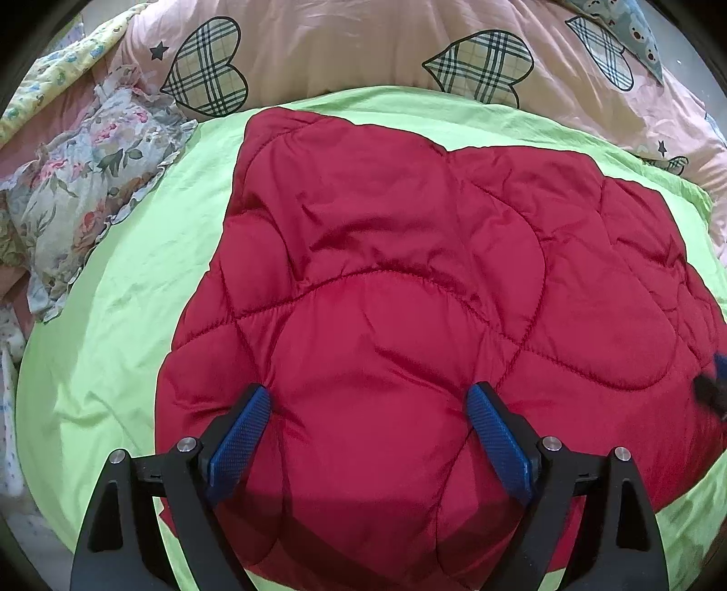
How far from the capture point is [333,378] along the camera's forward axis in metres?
0.112

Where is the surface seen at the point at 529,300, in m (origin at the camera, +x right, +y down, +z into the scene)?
(0.080, -0.002, 0.123)

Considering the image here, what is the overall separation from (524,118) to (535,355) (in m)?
0.470

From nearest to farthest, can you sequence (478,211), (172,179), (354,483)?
1. (354,483)
2. (478,211)
3. (172,179)

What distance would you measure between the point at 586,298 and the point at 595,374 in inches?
1.61

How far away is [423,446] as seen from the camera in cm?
9.7

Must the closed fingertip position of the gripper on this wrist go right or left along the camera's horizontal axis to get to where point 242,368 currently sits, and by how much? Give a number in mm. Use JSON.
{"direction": "left", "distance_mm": 54}

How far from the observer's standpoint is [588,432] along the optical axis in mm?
90

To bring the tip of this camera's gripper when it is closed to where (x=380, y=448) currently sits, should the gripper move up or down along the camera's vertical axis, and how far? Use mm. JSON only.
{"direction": "down", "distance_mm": 19}

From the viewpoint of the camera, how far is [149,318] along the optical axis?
0.758ft

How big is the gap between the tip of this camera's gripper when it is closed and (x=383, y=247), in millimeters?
64

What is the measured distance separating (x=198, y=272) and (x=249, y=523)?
0.831 ft

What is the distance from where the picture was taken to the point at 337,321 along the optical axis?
4.92 inches

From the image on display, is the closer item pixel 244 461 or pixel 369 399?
pixel 244 461

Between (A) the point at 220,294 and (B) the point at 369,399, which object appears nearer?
(B) the point at 369,399

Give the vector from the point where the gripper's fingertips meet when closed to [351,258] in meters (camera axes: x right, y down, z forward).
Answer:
(-0.007, -0.057, 0.010)

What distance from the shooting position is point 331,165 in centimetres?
15.8

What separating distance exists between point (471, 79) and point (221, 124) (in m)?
0.438

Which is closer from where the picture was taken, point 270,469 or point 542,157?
point 270,469

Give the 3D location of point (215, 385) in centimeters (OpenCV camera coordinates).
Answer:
(-6.5, 3.5, 10.7)

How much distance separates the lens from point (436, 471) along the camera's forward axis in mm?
93

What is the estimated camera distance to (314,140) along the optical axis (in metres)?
0.168

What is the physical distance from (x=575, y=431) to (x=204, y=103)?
65.6cm

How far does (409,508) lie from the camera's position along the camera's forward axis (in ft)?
0.279

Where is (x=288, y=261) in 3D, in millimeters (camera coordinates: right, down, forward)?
(-39, -22, 140)

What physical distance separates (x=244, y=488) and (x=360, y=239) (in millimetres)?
125

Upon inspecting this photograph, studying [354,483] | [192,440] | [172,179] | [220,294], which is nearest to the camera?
[192,440]
